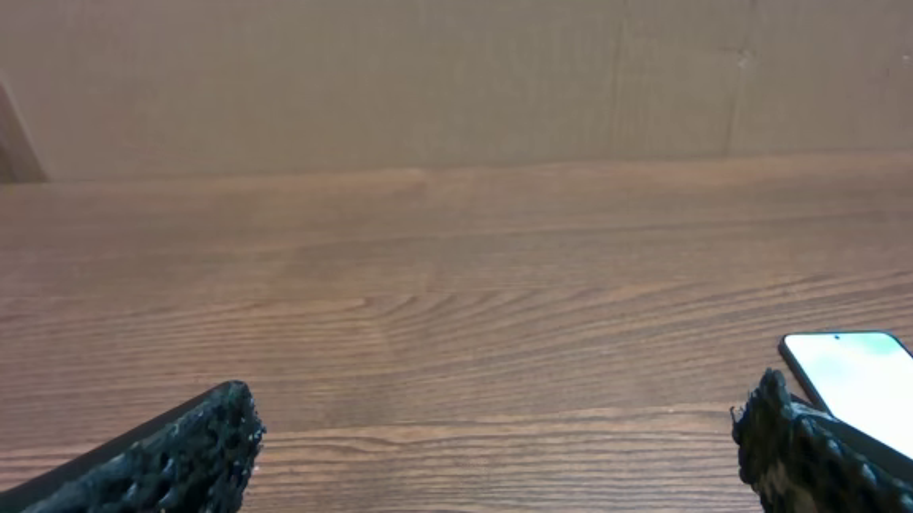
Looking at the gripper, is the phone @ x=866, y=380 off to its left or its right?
Right.
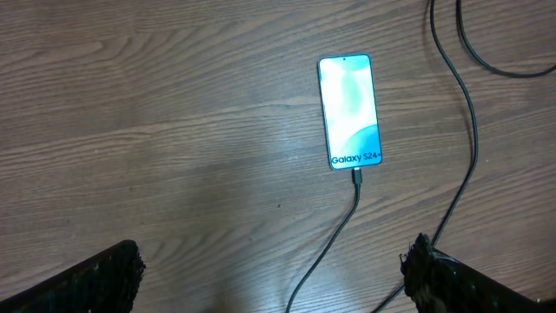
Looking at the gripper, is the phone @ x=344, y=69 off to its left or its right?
Right.
